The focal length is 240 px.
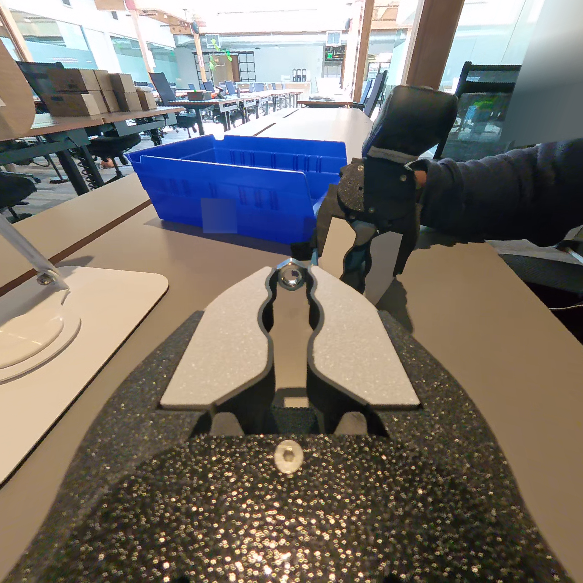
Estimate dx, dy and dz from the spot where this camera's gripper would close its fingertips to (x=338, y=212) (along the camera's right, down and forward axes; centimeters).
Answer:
(4.5, -6.4, 8.9)

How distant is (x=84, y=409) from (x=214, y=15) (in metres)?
7.608

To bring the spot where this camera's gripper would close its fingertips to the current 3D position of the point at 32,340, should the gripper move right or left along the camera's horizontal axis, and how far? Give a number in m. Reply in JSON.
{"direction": "left", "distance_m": 0.221}

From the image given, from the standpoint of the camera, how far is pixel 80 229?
39.8 cm

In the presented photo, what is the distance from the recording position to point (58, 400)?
0.177 metres

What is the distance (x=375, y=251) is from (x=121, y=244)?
353mm

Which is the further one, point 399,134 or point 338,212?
point 338,212

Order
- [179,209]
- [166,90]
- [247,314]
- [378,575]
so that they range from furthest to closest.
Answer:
1. [166,90]
2. [179,209]
3. [247,314]
4. [378,575]

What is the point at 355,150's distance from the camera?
86.5 centimetres

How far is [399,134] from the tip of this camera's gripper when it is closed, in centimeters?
12.1

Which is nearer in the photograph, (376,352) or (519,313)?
(376,352)

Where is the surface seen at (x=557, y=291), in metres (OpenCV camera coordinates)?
(0.389, 0.001, 0.358)

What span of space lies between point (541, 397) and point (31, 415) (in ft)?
1.201

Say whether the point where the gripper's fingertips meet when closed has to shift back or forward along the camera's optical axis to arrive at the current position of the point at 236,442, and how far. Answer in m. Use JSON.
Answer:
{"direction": "back", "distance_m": 0.092}

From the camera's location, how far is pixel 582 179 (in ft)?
0.891

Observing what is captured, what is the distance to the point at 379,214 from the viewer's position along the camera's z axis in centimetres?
22.5

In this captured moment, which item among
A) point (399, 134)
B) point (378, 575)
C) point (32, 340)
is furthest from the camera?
point (32, 340)

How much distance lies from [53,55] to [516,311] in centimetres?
764.8

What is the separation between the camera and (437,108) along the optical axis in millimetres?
147

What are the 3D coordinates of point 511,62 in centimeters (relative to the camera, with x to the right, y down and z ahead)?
(260.2, -271.7, 289.7)

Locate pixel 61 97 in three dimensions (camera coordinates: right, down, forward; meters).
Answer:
(-1.687, -1.420, 1.792)

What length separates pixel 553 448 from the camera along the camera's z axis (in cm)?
15.7

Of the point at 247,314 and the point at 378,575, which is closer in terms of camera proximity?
the point at 378,575

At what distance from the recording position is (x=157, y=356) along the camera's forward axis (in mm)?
75

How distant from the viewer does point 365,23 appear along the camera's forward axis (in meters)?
4.116

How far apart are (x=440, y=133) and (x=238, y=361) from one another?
18.2cm
